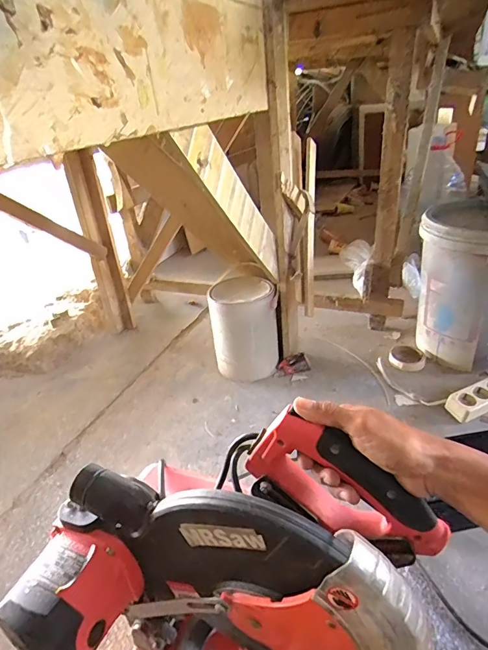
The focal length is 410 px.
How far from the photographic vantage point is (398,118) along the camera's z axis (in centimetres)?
96.2

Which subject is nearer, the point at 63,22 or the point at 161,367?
the point at 63,22

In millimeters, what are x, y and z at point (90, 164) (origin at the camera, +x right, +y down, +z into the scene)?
(-420, -440, 1133)

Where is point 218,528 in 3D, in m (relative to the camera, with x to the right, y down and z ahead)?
(-0.022, 0.177, 0.359)

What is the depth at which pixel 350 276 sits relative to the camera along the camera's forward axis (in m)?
1.560

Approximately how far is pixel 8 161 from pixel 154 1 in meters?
0.296

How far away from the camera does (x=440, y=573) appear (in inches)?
25.18

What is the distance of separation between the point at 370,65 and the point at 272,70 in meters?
2.020

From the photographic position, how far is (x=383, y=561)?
0.315 meters

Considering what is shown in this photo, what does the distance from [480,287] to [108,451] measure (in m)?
0.907

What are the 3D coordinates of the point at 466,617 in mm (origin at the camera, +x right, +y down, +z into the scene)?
(312, 409, 579)

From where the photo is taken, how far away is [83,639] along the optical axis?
15.14 inches

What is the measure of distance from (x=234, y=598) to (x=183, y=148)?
56.8cm

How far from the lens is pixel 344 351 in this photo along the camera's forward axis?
46.11 inches

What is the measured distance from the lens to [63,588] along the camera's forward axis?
0.394 metres

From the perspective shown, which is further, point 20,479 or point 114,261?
point 114,261

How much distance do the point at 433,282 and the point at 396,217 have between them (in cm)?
23.3

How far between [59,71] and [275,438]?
0.401m

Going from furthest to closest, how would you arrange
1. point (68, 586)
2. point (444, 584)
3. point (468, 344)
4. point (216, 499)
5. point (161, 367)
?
point (161, 367) → point (468, 344) → point (444, 584) → point (68, 586) → point (216, 499)

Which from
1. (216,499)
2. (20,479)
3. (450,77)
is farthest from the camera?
(450,77)

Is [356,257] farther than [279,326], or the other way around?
[356,257]

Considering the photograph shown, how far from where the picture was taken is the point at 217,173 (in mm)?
712

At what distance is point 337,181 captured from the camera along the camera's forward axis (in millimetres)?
2764
